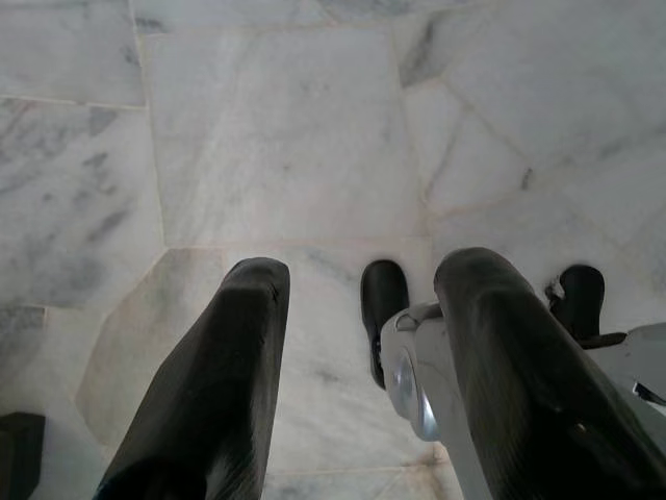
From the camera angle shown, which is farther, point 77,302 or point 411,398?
point 77,302

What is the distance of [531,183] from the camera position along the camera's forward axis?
0.629 m

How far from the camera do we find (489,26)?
24.16 inches

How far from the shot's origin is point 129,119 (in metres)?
0.634

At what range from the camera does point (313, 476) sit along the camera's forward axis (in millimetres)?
662

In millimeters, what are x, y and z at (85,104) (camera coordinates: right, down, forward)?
(-375, -217, 634)

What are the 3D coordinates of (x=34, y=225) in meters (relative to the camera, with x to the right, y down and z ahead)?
(-0.463, -0.036, 0.649)

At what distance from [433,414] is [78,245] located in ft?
1.967

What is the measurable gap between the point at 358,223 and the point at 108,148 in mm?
395

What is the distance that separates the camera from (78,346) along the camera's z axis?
2.167 feet

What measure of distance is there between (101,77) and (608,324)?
85.4 centimetres

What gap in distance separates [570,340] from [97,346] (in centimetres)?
73.3

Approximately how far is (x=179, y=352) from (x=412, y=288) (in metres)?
0.595

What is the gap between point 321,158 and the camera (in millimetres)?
633

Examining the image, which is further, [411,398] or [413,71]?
[413,71]

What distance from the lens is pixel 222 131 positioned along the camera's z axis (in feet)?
2.077

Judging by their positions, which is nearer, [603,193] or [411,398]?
[411,398]

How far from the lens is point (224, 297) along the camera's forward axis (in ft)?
0.244

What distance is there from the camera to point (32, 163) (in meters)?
0.642

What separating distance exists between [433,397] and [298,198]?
417 mm

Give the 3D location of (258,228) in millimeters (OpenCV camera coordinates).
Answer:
(-116, -31, 641)
